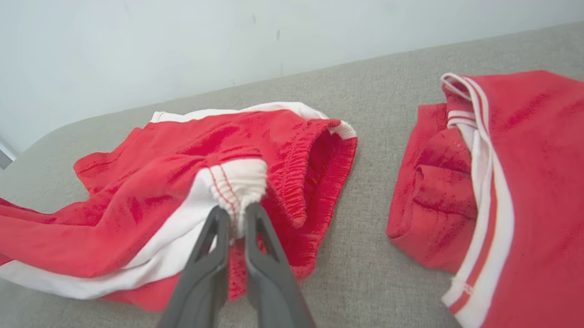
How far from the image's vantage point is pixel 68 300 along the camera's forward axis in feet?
0.733

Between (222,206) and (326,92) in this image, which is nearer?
(222,206)

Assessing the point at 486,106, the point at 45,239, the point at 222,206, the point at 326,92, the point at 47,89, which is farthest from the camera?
the point at 47,89

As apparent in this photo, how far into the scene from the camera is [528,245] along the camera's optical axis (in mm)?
152

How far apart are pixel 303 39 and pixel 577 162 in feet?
1.468

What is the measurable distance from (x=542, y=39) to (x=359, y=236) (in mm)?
266

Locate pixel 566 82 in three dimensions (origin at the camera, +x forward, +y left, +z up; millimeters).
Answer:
(207, -161, 48)

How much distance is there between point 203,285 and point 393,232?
0.132 meters

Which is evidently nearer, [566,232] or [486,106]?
[566,232]

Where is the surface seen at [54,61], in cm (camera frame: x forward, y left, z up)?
(68.4, 55.3, 24.3)

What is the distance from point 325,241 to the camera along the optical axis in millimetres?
198

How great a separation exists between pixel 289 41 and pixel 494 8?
286mm

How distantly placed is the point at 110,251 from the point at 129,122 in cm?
34.5

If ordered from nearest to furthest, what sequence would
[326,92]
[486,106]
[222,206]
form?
[222,206]
[486,106]
[326,92]

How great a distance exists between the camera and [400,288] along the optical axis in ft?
0.547

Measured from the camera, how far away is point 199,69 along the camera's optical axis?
627 mm

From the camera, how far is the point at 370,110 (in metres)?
0.287

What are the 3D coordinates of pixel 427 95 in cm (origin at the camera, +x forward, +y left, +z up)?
(28.1, -11.0, 5.5)

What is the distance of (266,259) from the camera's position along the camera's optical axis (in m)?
0.077

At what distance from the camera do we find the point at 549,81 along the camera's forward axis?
0.208 metres

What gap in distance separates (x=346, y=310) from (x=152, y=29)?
0.609 metres

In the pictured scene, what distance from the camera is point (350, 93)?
32.2 centimetres

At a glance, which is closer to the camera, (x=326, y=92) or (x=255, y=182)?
(x=255, y=182)
